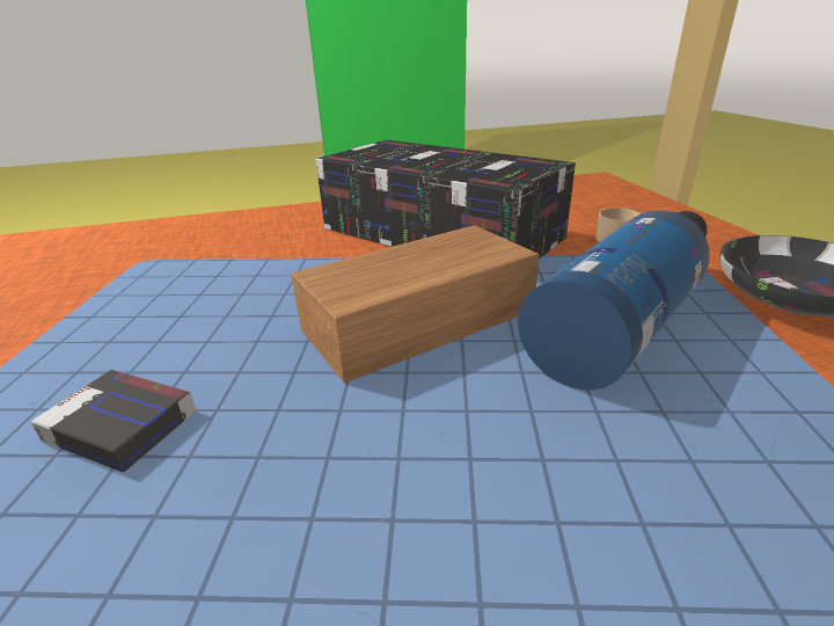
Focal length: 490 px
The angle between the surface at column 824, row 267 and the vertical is 50 degrees.
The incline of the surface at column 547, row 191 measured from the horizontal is 90 degrees.
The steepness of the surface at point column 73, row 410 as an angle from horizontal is 0 degrees.
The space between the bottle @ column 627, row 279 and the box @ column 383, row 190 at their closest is 0.059 metres.
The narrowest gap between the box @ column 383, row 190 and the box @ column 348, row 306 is 0.012 metres.
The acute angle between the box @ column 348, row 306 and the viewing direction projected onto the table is 59 degrees.
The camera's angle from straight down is 60 degrees.
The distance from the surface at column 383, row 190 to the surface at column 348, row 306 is 0.191 metres.
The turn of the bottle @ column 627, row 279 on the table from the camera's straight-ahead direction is 42 degrees.
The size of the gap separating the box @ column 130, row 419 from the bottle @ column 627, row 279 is 0.177 metres.
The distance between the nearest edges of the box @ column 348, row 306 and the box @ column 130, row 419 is 0.075 metres.
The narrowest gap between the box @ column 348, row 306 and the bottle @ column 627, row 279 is 0.022 metres.
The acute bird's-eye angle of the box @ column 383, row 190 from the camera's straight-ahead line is 52 degrees.
